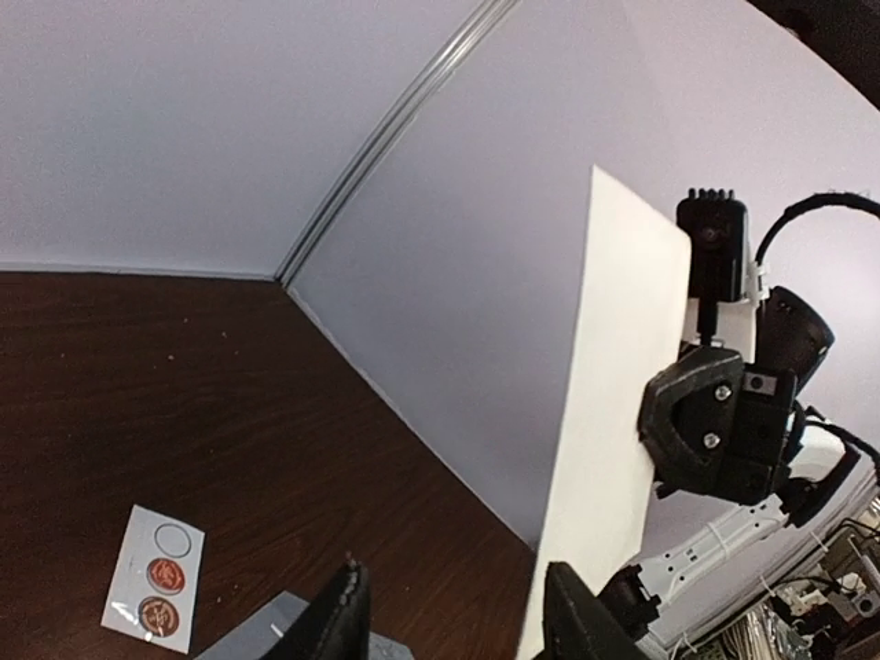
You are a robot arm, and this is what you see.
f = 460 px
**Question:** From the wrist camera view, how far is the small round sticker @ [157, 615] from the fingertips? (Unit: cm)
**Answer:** The gap is 30.3 cm.

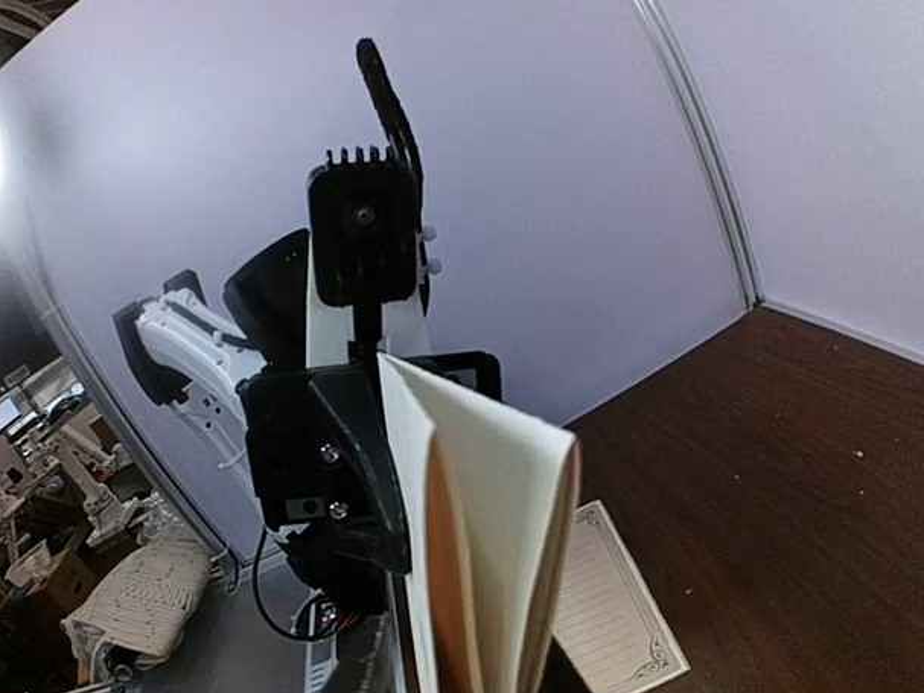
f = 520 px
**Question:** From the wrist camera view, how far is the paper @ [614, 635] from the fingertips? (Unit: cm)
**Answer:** The gap is 39.6 cm.

